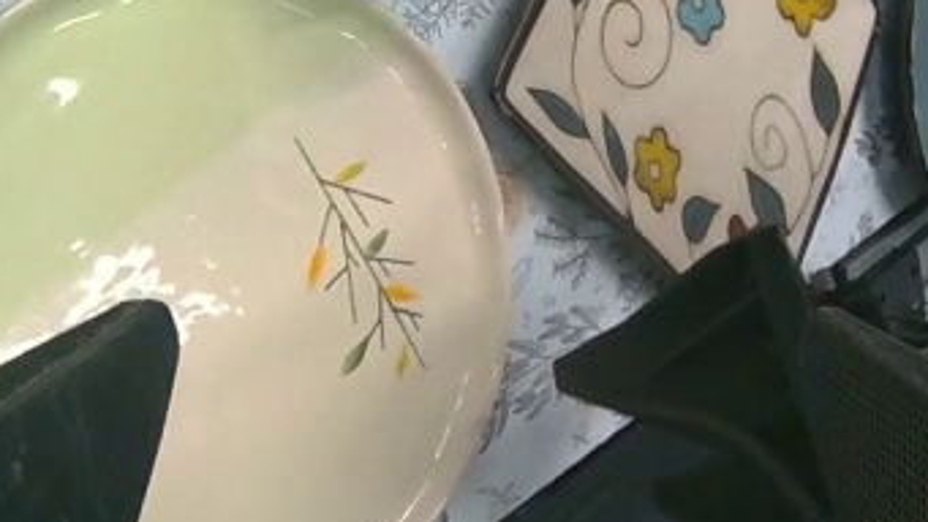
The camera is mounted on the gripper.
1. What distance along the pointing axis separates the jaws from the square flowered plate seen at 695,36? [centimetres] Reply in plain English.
Moving straight along its axis, the tool tip reaches the level of the square flowered plate seen at 695,36 after 27.2 centimetres.
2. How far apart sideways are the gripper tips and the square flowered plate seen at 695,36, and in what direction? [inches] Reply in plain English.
Centering the tool tip on the square flowered plate seen at 695,36 calls for a sideways translation of 3.5 inches to the right.
